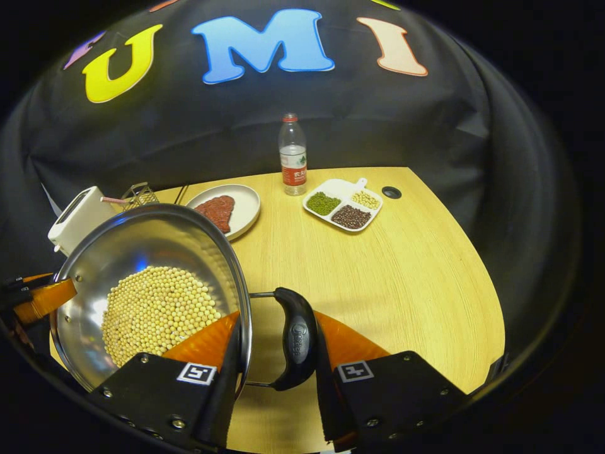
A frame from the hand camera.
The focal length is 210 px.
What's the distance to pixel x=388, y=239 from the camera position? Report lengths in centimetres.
38.4 cm.

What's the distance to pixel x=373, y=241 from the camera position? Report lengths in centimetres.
38.4 cm.

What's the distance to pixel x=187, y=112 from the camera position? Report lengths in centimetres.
40.3 cm.

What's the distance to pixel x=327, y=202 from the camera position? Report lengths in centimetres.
46.4 cm.

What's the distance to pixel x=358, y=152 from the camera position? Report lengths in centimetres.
56.2 cm.

